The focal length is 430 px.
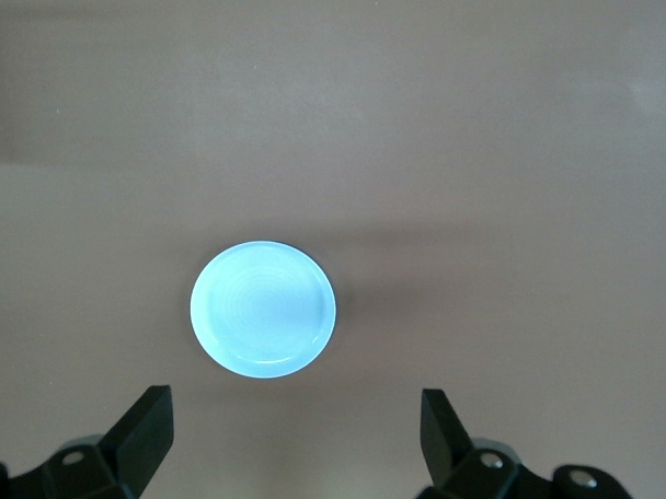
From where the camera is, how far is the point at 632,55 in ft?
1.714

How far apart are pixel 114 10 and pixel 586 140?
0.596 metres

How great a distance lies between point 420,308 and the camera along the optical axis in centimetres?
57.3

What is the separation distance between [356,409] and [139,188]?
1.356 feet

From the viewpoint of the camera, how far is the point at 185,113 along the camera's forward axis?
0.505 meters

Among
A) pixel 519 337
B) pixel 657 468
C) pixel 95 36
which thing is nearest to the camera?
pixel 95 36

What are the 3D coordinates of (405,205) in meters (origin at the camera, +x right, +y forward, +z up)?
(0.093, 0.544, 0.057)

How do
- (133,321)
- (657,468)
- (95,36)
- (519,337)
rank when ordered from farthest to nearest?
(657,468)
(519,337)
(133,321)
(95,36)

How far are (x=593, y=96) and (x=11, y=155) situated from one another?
0.721 metres

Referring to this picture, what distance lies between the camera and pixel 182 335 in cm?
56.1

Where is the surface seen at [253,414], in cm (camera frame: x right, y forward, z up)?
(-11.1, 59.0, -23.0)

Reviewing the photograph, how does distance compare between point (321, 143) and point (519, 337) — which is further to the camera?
point (519, 337)

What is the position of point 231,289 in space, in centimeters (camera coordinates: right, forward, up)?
(-13.1, 54.9, -5.2)

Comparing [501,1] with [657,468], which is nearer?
[501,1]

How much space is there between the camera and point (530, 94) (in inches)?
20.67

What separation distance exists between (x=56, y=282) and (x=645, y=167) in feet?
2.555

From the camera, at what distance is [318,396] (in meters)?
0.591

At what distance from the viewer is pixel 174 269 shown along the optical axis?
543 millimetres

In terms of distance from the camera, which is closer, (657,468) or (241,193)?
(241,193)

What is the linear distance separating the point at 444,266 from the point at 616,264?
0.785ft

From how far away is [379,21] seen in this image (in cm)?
49.8

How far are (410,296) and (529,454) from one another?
0.313 meters

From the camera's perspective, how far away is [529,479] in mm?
105
